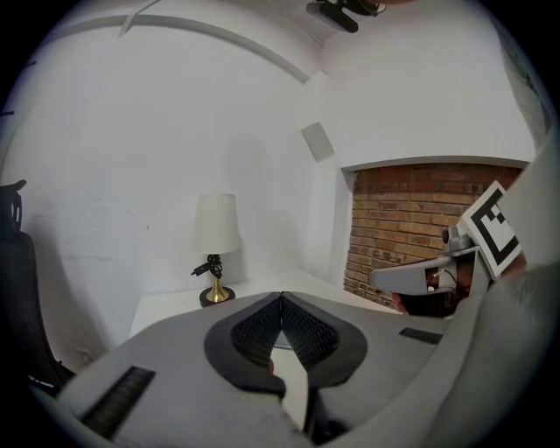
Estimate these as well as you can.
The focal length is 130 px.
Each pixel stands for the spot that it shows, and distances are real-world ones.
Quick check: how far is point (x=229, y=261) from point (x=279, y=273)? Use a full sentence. Point (x=279, y=273) lies at a distance from point (x=229, y=261) of about 30.7 cm.
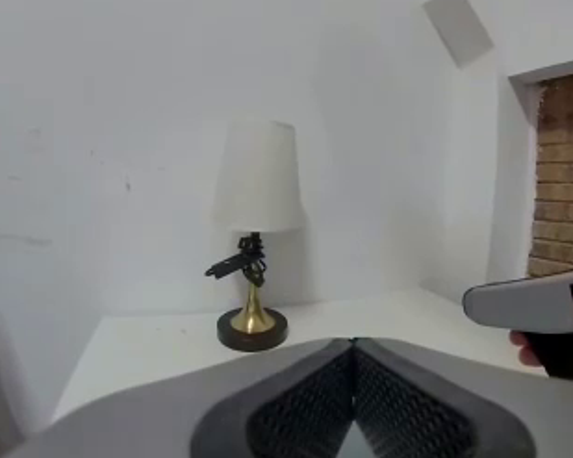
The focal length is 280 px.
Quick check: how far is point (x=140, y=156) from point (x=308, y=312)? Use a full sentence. Point (x=308, y=312) lies at a distance from point (x=140, y=156) of about 48.4 cm.
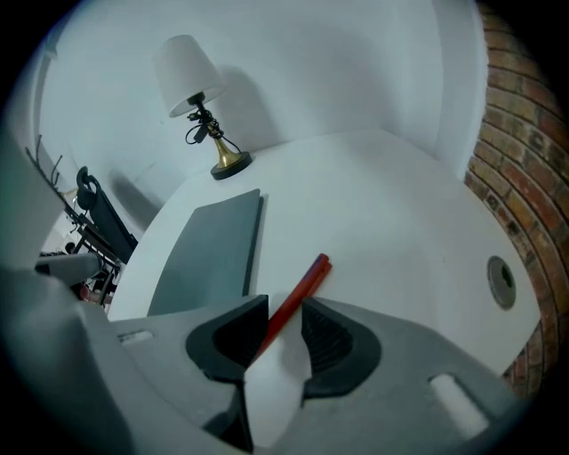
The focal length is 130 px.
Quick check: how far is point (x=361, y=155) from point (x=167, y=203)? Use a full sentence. Point (x=167, y=203) lies at a distance from point (x=361, y=155) of about 61.0 cm.
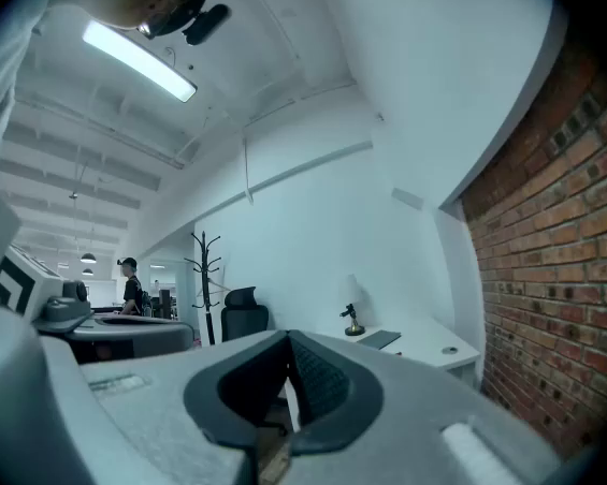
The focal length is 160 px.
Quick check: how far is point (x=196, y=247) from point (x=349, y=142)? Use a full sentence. Point (x=349, y=142) lies at a distance from point (x=196, y=247) of about 220.8 cm.
